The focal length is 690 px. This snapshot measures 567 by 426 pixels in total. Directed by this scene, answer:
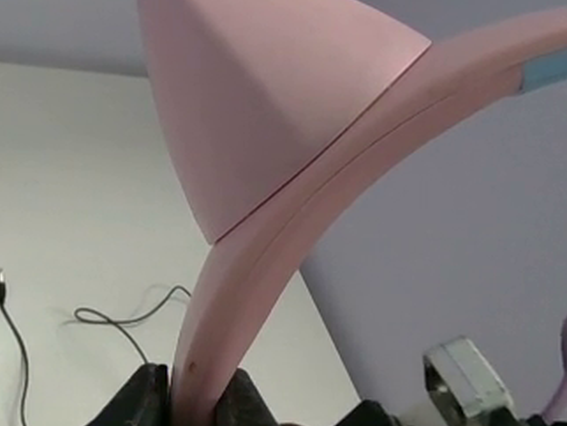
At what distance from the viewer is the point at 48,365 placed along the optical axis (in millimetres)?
606

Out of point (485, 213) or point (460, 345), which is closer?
point (460, 345)

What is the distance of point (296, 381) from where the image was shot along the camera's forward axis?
2.835ft

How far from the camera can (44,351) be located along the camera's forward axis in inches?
24.00

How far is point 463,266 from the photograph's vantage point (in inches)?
34.62

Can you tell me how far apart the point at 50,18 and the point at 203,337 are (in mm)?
703

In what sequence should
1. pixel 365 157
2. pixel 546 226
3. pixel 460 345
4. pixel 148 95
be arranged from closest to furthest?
pixel 365 157 → pixel 460 345 → pixel 546 226 → pixel 148 95

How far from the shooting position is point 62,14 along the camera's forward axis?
29.29 inches

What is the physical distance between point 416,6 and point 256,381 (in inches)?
19.49

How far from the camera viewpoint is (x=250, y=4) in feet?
0.394

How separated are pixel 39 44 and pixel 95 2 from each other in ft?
0.264

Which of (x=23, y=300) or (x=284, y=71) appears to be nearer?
(x=284, y=71)

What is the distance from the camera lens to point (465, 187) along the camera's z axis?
0.873 m

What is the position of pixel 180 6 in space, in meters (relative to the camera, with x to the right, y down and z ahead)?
(-0.018, -0.035, 0.120)

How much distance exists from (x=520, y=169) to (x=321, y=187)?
2.547 feet

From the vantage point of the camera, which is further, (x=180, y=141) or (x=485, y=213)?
(x=485, y=213)

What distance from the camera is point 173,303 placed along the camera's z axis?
769 mm

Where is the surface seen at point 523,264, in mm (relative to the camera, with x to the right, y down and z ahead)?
(283, 63, 842)

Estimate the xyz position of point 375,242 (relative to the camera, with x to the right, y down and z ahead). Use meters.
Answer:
(0.122, 0.041, 0.941)

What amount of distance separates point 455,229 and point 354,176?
0.799m

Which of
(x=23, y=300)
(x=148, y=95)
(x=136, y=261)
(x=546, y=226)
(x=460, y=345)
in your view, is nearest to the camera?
(x=460, y=345)

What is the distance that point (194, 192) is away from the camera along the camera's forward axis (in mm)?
122

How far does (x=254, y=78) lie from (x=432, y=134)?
0.029 m
